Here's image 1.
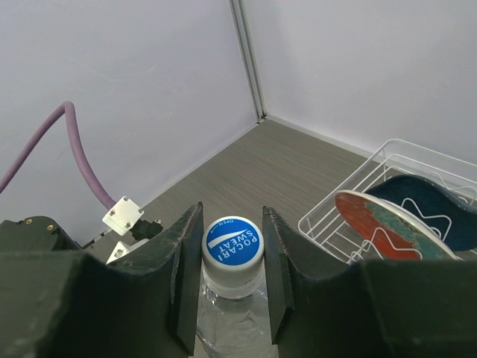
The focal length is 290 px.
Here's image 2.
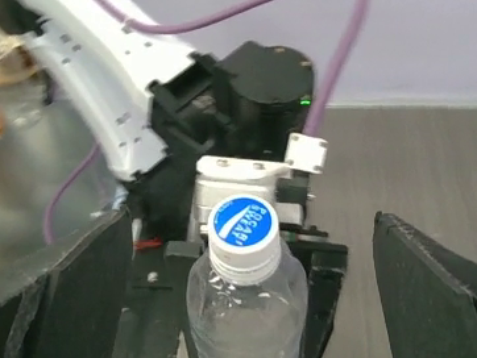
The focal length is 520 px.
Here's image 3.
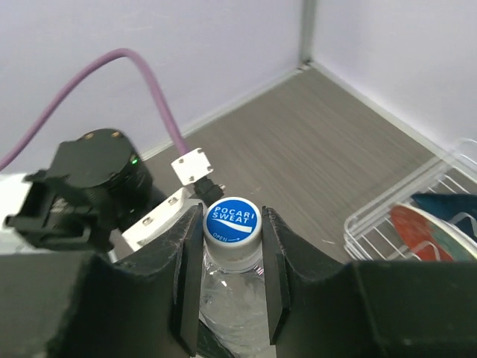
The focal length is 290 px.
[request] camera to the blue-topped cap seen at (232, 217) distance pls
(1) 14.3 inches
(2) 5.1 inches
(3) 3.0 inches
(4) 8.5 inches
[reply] 2
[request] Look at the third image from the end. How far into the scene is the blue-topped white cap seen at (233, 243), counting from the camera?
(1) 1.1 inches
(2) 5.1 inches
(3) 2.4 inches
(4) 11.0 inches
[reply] 2
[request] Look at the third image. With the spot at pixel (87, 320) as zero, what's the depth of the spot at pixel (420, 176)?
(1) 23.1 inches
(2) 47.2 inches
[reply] 1
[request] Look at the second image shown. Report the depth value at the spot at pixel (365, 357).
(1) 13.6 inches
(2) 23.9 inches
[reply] 2
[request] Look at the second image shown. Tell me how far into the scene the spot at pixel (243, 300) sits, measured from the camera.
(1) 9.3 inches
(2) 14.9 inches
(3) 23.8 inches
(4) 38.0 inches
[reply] 1
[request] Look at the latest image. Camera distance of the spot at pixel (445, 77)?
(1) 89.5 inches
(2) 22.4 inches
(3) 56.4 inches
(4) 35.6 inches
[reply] 2
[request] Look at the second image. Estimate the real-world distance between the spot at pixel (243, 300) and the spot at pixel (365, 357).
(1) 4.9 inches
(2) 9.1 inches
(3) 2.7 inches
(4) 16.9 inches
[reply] 4
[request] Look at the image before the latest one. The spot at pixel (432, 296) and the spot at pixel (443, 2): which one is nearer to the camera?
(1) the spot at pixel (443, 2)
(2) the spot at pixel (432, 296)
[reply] 2
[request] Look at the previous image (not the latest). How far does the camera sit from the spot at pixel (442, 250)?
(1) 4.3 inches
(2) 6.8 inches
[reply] 1
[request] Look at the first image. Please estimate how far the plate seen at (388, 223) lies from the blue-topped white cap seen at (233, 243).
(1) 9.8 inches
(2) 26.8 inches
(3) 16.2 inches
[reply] 3
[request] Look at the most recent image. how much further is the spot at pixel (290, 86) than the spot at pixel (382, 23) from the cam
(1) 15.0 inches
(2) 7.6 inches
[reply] 2
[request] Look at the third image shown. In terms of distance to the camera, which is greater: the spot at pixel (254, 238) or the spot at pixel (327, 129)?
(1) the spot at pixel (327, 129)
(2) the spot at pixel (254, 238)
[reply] 1
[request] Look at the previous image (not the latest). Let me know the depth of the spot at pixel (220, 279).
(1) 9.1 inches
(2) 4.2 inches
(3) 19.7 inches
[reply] 1
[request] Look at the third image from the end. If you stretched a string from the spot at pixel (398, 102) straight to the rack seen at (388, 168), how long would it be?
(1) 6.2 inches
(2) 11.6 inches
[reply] 1
